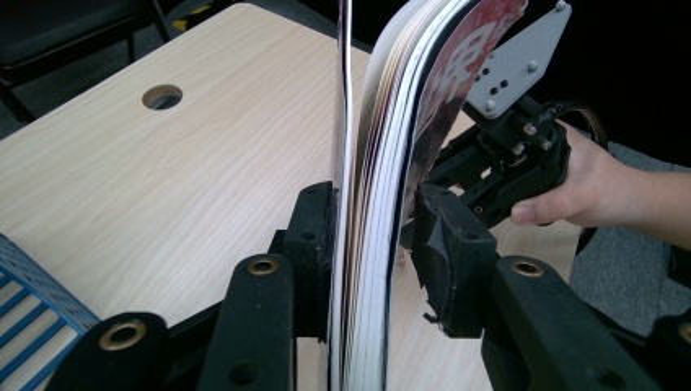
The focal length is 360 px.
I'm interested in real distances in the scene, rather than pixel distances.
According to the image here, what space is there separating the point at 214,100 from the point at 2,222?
0.827 feet

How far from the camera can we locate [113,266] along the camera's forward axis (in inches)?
12.84

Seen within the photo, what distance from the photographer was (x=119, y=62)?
1.434 meters

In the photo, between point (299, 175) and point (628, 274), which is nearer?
point (299, 175)

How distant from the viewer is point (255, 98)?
0.468 m

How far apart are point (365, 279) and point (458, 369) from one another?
0.272 meters

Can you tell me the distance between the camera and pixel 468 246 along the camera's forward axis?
0.077 m

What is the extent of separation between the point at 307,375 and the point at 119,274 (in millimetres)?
194

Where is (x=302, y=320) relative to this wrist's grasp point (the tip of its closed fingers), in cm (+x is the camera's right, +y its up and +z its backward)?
(-1.9, -2.0, 3.5)

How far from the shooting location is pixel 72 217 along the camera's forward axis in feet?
1.154

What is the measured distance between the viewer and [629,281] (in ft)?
3.526

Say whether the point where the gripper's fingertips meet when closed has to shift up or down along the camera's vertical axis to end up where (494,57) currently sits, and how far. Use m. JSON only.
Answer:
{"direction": "up", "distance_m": 0.098}

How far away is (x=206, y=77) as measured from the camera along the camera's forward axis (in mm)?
485

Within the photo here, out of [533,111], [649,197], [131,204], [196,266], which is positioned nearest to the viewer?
[533,111]

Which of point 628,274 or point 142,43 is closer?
point 628,274

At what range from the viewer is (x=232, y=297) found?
6.3 centimetres

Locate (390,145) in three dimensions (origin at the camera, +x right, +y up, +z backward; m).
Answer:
(0.010, 0.011, -0.081)

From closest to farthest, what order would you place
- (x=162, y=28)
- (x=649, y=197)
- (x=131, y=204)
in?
(x=649, y=197) < (x=131, y=204) < (x=162, y=28)

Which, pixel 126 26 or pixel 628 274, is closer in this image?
pixel 126 26

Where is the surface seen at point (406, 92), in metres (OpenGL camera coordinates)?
(0.014, 0.024, -0.083)

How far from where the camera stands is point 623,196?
0.844 feet

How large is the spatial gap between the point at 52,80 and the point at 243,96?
1.361 m

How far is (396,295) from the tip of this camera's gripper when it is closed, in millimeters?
237

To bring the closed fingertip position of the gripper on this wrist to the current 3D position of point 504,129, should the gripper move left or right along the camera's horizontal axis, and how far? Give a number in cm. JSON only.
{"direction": "right", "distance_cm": 9.7}

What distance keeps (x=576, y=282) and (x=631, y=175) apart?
97.4 cm

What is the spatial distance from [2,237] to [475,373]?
0.437 metres

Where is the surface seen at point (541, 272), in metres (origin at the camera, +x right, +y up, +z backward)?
(0.039, -0.016, -0.071)
